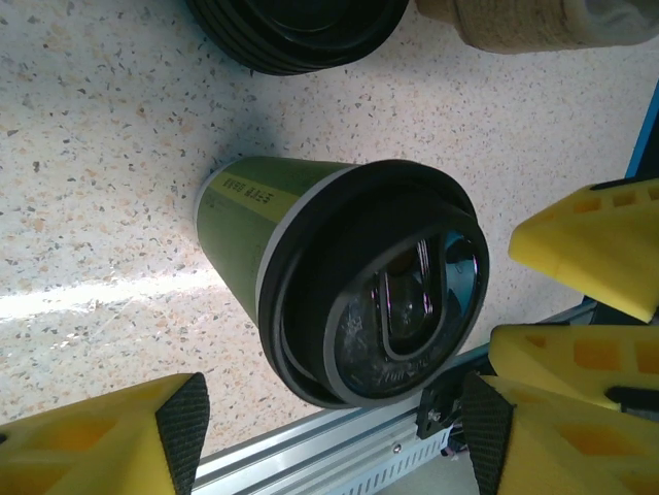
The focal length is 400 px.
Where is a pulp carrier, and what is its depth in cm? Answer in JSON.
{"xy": [535, 25], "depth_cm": 18.4}
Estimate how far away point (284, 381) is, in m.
0.122
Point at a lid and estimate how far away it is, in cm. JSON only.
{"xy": [376, 299], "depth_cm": 11.7}
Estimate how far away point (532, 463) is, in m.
0.062
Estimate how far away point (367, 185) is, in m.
0.119
